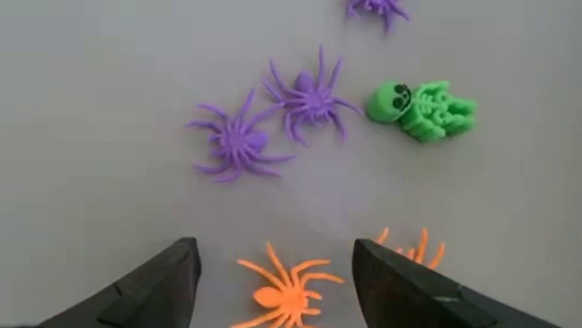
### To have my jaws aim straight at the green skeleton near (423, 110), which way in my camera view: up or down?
Nudge it up.

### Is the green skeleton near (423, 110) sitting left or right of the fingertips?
Pretty sure it's right.

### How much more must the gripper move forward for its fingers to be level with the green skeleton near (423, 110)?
About 1.5 cm along the axis.

